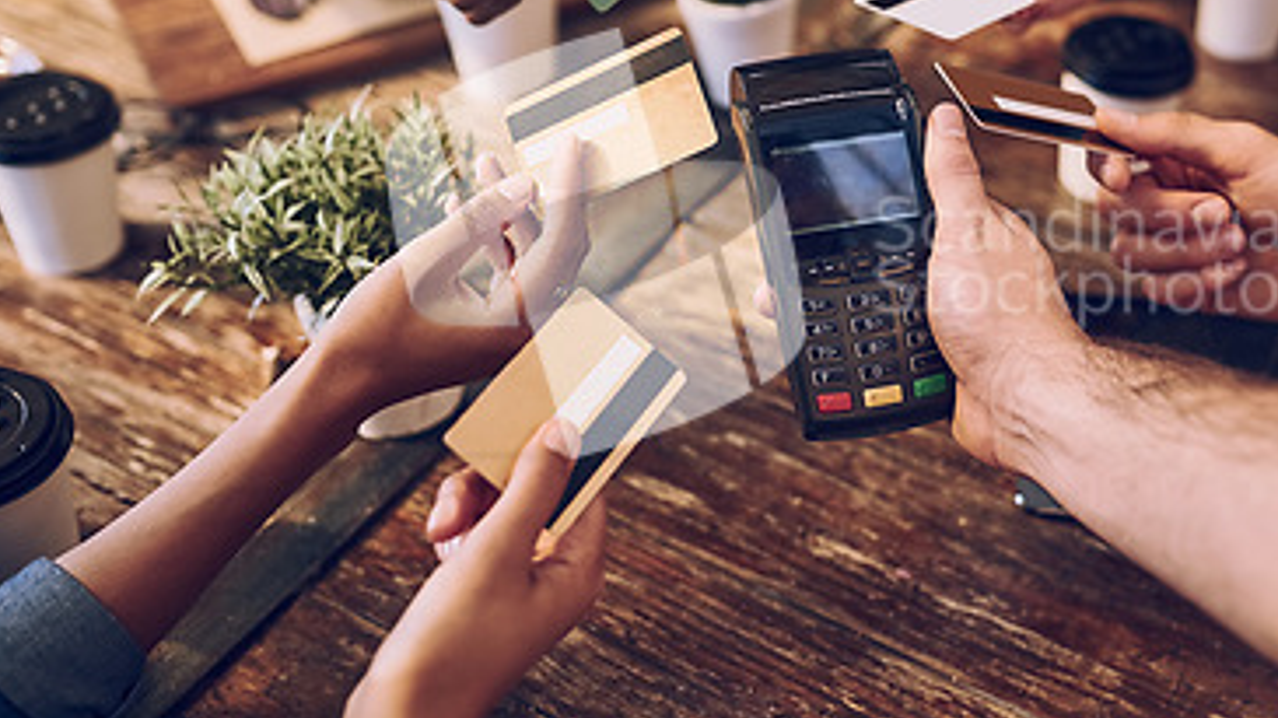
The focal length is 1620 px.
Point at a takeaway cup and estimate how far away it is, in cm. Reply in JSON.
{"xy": [50, 166], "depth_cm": 77.0}
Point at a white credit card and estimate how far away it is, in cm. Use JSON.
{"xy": [947, 1], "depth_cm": 80.1}
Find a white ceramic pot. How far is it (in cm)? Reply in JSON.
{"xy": [397, 411], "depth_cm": 71.5}
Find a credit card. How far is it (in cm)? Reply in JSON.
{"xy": [575, 394], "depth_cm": 63.6}
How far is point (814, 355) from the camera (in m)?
0.684
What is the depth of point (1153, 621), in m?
0.666
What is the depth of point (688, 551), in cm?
68.9
